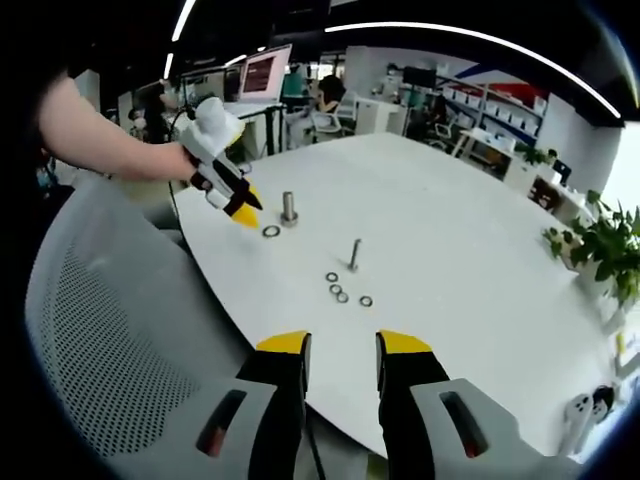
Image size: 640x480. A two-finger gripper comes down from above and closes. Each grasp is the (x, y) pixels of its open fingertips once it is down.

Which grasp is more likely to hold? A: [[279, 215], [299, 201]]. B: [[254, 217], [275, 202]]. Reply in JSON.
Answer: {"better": "A", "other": "misses"}

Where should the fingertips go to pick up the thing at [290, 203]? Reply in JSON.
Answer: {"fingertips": [[273, 209], [303, 206]]}

